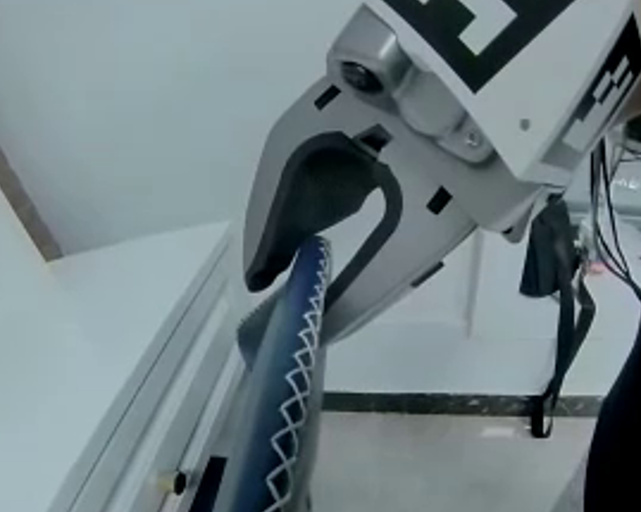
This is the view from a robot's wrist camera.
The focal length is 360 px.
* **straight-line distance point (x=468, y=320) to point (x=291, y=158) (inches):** 30.5
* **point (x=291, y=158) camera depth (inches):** 7.0
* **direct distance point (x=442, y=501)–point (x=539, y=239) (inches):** 25.2
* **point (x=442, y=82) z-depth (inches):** 4.8
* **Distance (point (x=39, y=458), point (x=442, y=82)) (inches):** 11.4
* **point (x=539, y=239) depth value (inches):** 29.9
